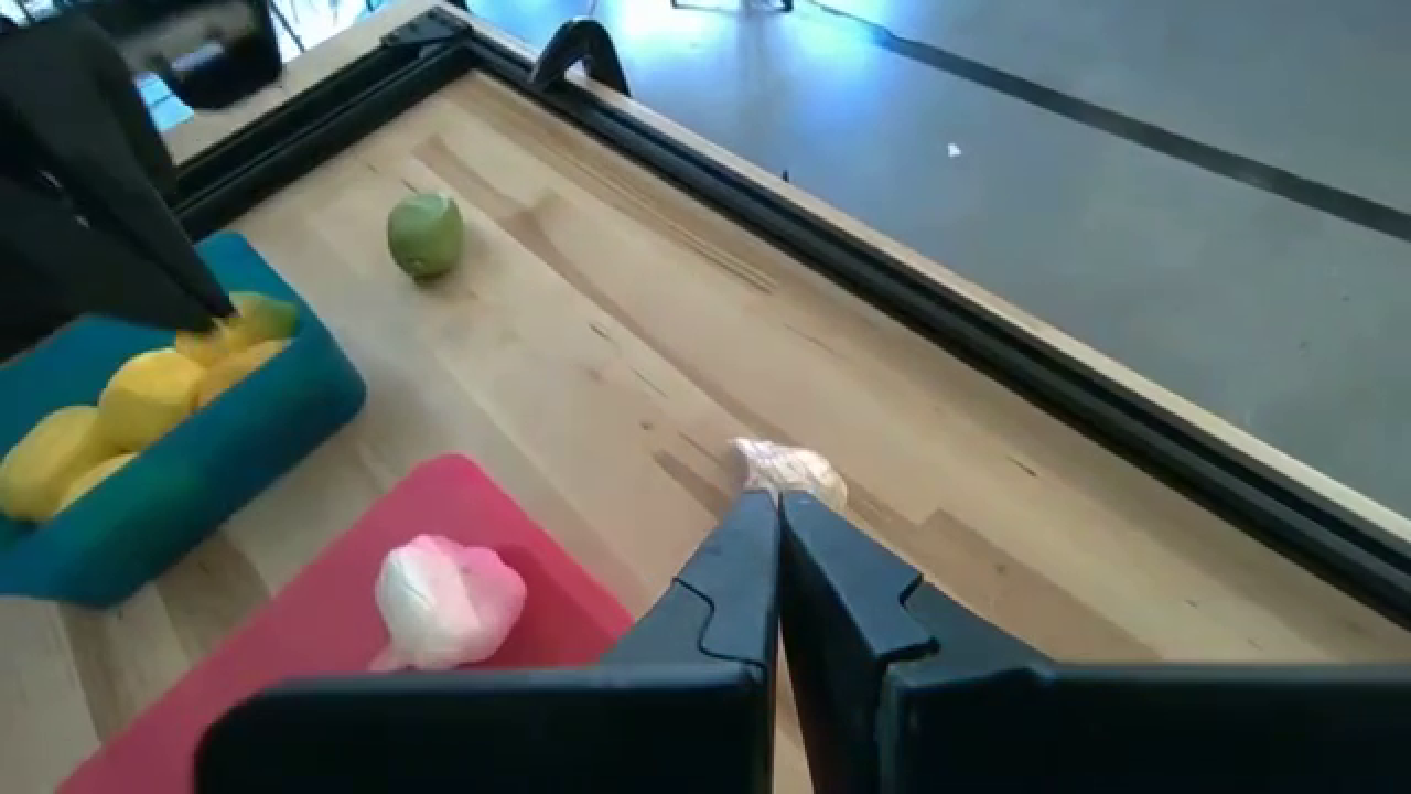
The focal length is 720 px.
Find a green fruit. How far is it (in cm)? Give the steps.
Location: (424, 221)
Opposite edges: (425, 195), (425, 276)
Span in the image = 276 - 195 = 81 px
True span ≈ 5.0 cm
Depth = focal length × true span / span in the image = 720 × 5.0 / 81 = 44.4 cm
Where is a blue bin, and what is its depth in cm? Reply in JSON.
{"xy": [80, 559], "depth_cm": 32.6}
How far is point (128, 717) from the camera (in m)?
0.322
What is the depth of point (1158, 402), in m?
0.309
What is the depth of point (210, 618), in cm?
34.4
